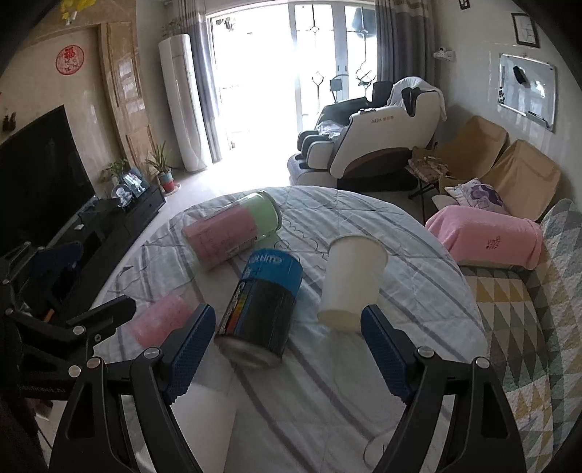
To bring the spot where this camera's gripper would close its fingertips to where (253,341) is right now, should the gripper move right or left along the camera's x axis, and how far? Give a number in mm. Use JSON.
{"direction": "left", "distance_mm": 27}

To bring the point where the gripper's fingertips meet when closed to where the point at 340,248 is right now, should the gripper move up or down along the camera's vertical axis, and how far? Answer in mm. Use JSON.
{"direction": "up", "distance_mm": 38}

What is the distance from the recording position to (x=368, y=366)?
7.43 inches

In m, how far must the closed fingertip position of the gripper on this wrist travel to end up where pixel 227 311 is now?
0.085

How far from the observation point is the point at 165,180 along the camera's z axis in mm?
1988

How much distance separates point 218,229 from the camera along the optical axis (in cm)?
27.5

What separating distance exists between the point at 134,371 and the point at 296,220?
328 mm

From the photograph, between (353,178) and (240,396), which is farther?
(353,178)

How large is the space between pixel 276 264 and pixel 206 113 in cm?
272.9

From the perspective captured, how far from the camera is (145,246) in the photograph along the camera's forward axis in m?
0.347

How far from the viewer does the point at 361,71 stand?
186.6 centimetres

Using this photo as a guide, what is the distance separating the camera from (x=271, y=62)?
7.126 feet

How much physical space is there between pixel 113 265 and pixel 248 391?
1657 mm

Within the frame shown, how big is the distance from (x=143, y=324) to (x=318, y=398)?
178 mm

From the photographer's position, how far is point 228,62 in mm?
2190

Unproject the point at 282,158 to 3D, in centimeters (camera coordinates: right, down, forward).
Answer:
(-4.6, -104.5, 243.7)

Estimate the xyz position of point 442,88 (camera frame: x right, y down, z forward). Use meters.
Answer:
(1.675, -1.742, 1.491)

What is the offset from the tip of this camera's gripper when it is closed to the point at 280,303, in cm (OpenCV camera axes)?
(-0.7, 1.2, 7.0)

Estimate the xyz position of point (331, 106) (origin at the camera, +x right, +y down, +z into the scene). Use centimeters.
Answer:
(41.3, -131.7, 172.5)

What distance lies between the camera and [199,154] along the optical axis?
2.323m

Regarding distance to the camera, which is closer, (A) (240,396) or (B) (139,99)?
(A) (240,396)

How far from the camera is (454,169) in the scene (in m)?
1.329

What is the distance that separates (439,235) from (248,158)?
2358 millimetres

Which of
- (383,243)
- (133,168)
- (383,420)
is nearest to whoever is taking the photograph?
(383,420)

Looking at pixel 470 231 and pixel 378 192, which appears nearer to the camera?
pixel 470 231

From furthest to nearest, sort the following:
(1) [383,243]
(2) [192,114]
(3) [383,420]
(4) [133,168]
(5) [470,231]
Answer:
(2) [192,114], (4) [133,168], (5) [470,231], (1) [383,243], (3) [383,420]

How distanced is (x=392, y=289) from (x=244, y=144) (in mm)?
3281
